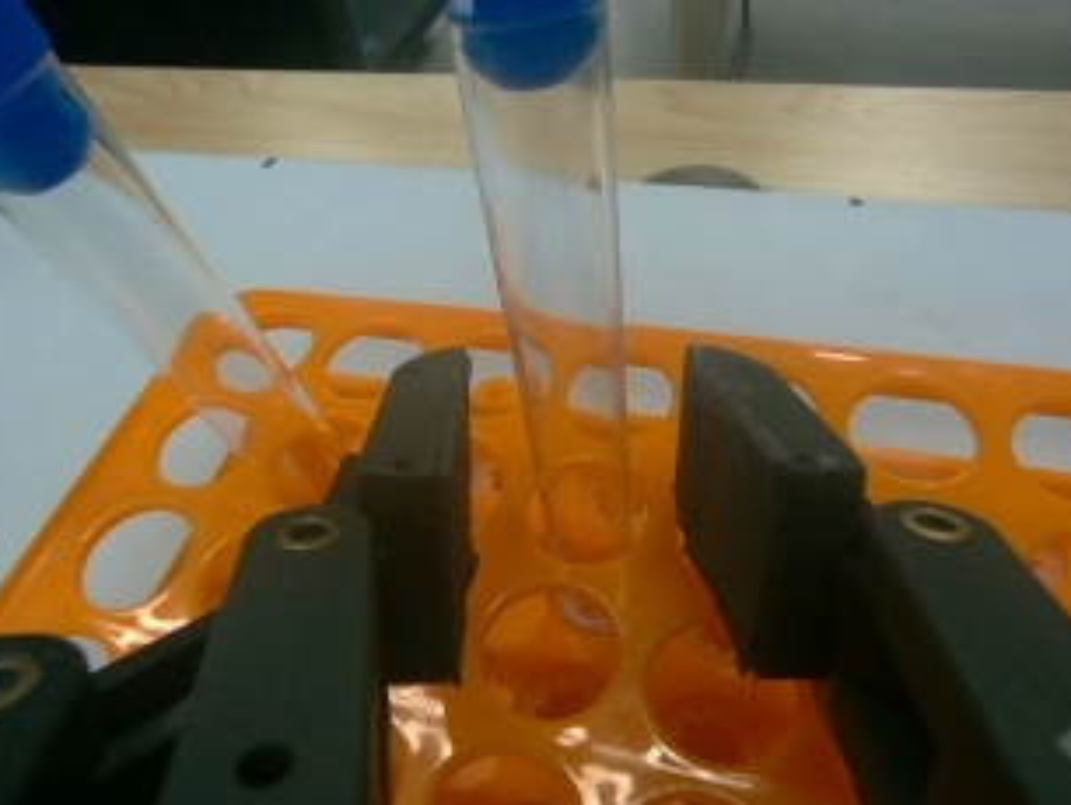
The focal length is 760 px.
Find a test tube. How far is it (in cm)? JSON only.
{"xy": [530, 43], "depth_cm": 6.4}
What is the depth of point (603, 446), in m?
0.090
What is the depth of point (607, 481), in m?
0.096
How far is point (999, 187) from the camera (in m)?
0.247
